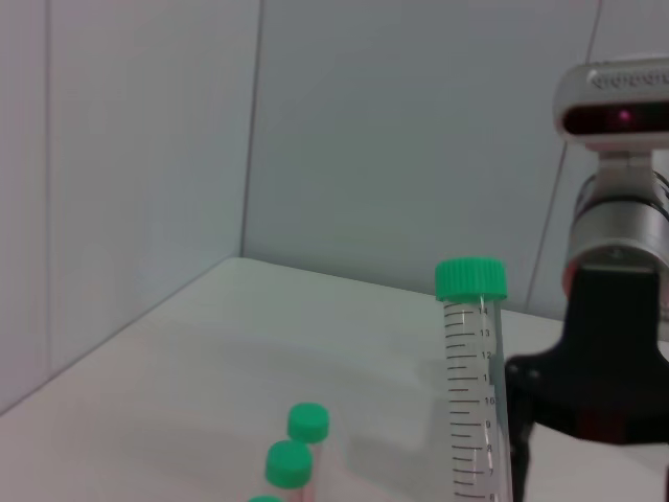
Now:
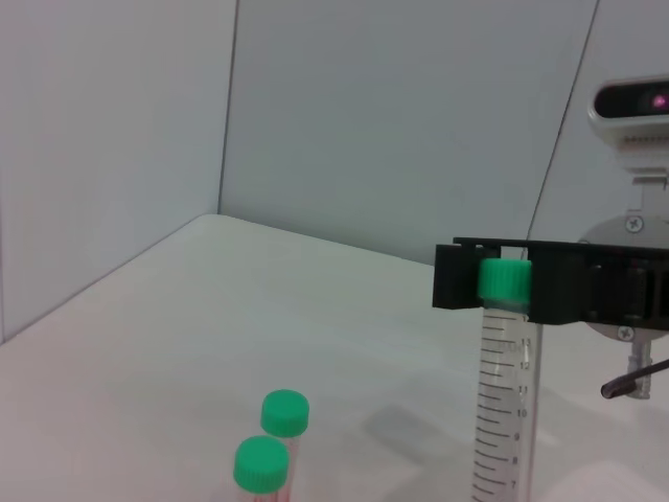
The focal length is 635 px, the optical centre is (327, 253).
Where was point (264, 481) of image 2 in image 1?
[293, 477]
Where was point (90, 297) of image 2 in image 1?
[127, 337]
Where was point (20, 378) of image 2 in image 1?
[68, 410]
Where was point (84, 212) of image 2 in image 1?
[121, 259]
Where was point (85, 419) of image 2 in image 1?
[128, 445]
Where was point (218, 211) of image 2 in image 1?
[241, 255]
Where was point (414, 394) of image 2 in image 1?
[430, 417]
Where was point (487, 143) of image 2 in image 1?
[490, 181]
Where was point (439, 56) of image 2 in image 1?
[440, 104]
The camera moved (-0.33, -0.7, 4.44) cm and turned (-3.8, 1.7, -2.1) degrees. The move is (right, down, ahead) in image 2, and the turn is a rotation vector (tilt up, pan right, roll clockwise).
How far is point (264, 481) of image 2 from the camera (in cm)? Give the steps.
Same point in image 1: (293, 477)
Lens distortion: small
Corrected for the turn = (293, 477) rotated by (3.8, -1.7, 2.1) degrees = (268, 429)
Shift in y = 429 - 481 = -52 px
Pixels from centre = 429 - 253 = 176 px
Depth = (focal length * move down - pixels from centre * move ahead) / shift = (635 * (-0.7) - 176 * 4.44) / (-52) = (-444.5 - 781.44) / (-52) = -1225.94 / (-52) = 23.6 cm
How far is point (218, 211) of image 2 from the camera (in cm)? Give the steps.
Same point in image 1: (241, 255)
Lens distortion: small
Corrected for the turn = (241, 255) rotated by (3.8, -1.7, 2.1) degrees = (222, 209)
Shift in x = 222 - 218 = 4 px, too small to triangulate
Depth by eye ≈ 79.9 cm
